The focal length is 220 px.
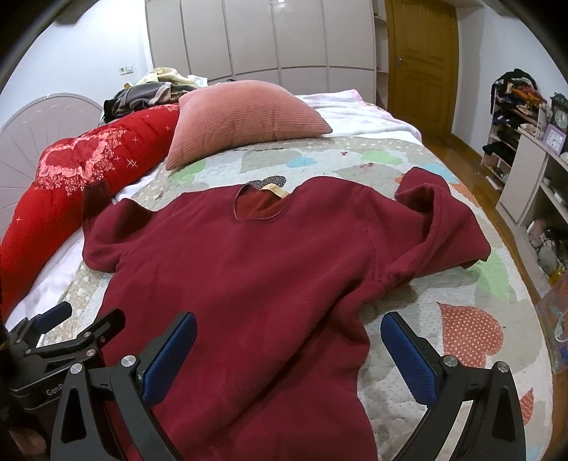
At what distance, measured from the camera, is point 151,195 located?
41.1 cm

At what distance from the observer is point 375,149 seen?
449 mm

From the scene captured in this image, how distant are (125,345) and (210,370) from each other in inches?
4.23

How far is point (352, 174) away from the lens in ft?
1.17

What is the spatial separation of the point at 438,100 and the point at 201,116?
2.98 m

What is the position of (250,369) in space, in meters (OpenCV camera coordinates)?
(-0.026, 0.087, 0.145)

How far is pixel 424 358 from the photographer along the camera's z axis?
0.07 meters

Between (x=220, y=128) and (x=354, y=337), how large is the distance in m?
0.49

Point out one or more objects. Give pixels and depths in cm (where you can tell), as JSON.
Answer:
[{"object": "pink pillow", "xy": [245, 117], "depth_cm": 43.8}, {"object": "wooden door", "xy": [419, 60]}]

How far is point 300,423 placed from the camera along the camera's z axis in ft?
0.39

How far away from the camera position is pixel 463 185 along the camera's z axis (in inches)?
13.14

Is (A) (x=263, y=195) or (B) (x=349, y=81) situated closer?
(A) (x=263, y=195)

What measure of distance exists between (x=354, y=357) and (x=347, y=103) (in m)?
1.10

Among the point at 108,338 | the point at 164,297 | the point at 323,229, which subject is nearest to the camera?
the point at 108,338

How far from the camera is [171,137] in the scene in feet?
1.83

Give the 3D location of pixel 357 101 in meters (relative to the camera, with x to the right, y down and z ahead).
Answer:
(0.369, -0.767, 0.881)

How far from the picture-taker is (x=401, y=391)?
135mm

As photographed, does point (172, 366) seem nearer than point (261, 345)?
Yes
